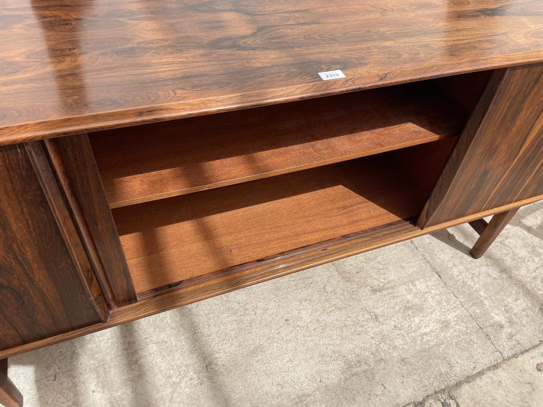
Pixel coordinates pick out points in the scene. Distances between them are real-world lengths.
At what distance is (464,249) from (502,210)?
291mm

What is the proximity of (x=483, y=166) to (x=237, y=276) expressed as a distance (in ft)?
2.12

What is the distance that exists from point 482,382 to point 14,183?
1187 millimetres

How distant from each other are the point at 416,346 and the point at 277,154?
2.30 feet

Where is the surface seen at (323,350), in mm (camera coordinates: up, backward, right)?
(-403, -1187, 143)

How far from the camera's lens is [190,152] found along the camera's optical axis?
0.89m

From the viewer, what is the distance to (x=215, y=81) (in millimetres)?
706

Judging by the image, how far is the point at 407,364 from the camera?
1.17 metres

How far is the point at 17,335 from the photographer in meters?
0.87

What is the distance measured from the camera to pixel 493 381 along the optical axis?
1159 millimetres

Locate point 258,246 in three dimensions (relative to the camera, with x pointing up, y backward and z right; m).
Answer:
(-0.11, -1.08, -0.03)

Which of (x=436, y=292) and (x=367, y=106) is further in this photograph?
(x=436, y=292)

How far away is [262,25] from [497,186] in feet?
2.42

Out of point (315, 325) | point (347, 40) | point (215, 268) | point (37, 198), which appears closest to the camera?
point (37, 198)

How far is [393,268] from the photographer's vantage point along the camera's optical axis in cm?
139

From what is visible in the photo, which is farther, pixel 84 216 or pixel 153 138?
pixel 153 138

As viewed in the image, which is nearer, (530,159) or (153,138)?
(153,138)

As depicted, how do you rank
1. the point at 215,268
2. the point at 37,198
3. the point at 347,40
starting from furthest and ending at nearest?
the point at 215,268 > the point at 347,40 > the point at 37,198

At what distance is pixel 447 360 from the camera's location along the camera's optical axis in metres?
1.19

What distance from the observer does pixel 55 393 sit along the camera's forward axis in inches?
42.3

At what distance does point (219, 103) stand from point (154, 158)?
0.88ft

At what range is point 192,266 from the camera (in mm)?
1035

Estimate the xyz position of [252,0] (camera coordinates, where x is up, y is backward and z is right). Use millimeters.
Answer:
(442, -943, -41)
